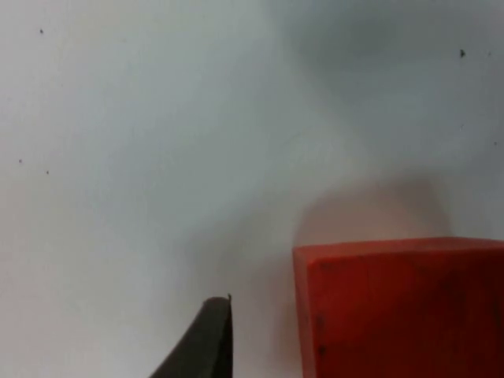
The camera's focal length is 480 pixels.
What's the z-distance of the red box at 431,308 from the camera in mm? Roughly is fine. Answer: 94 mm.
